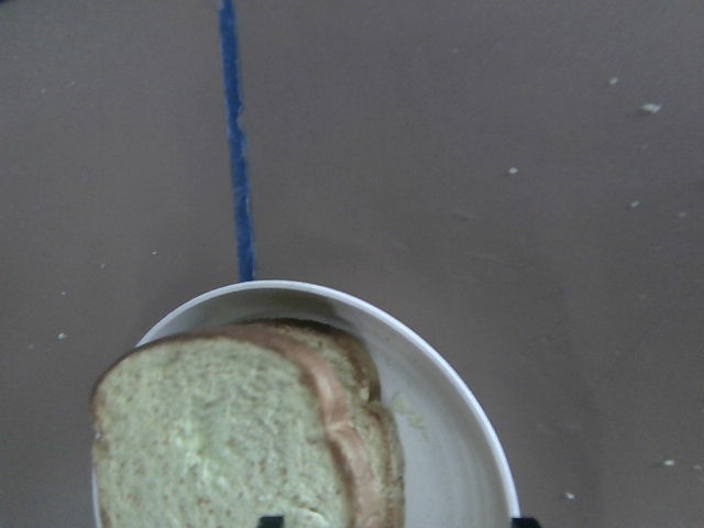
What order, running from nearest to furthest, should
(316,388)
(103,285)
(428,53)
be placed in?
(316,388)
(428,53)
(103,285)

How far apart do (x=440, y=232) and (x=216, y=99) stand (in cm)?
13.2

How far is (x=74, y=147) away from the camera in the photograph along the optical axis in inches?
11.28

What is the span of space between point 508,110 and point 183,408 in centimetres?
17.6

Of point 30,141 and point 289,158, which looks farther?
point 30,141

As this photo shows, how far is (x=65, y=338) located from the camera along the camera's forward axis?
292 mm

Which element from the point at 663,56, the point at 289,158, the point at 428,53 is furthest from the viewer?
the point at 289,158

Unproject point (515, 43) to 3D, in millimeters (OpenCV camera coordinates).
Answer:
(68, -92, 213)

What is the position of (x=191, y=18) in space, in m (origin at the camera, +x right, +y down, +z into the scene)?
(-0.083, -0.125, 0.260)

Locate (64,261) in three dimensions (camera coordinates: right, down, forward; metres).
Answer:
(-0.165, -0.001, 0.291)

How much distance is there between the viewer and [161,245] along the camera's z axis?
0.27 meters

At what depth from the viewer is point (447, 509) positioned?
218 mm

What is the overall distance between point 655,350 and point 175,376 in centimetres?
18.5

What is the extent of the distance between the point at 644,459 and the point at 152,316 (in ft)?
0.79

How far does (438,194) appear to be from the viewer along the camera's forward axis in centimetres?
22.5

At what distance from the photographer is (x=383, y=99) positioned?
0.759 feet

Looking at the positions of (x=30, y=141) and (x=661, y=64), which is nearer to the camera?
(x=661, y=64)

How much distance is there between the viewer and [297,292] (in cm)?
22.6

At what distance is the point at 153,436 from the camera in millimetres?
191

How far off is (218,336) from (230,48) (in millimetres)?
152

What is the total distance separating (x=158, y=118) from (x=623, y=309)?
24.0 cm

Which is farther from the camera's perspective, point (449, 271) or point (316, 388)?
point (449, 271)

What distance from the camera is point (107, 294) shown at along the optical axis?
282 mm
